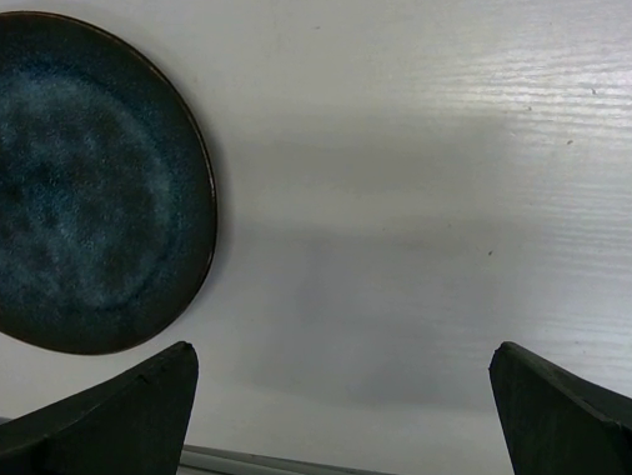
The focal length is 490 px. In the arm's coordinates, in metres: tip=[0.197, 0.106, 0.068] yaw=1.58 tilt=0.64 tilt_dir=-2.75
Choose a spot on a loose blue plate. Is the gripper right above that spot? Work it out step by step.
Loose blue plate: at (69, 180)
Going straight down, the gripper lands at: (393, 279)
Offset right in the picture ≈ -0.164 m
Offset up in the picture ≈ 0.044 m
Picture right, in the arm's axes = (cos(yaw), sin(yaw)) = (cos(1.58), sin(1.58)) = (-0.009, 1.000)
Picture up, in the arm's axes = (-sin(yaw), cos(yaw)) = (-1.000, -0.009)
Move = offset right × picture right + offset up × picture up = -0.164 × (-0.009, 1.000) + 0.044 × (-1.000, -0.009) = (-0.043, -0.164) m
Target = tip + move = (0.197, 0.106) + (-0.043, -0.164) = (0.154, -0.058) m
Distance to move = √((-0.043)² + (-0.164)²) = 0.170 m
Lined up (within 0.02 m)? 0.170 ≥ 0.02, so no
